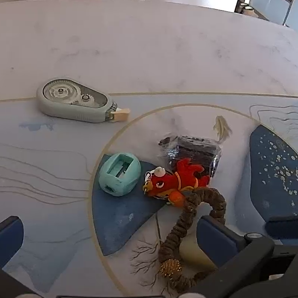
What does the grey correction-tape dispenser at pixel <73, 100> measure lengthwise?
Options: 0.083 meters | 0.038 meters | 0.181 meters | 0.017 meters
0.083 meters
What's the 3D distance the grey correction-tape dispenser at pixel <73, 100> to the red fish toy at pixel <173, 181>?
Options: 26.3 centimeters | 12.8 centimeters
12.8 centimeters
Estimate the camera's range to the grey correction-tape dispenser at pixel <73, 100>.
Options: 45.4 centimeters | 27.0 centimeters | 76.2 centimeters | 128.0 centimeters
27.0 centimeters
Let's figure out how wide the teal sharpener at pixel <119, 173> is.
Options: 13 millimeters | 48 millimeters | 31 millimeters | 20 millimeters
31 millimeters
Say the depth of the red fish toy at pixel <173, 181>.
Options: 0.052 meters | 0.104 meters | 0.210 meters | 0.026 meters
0.210 meters
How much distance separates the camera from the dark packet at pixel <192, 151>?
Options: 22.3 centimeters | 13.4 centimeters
22.3 centimeters
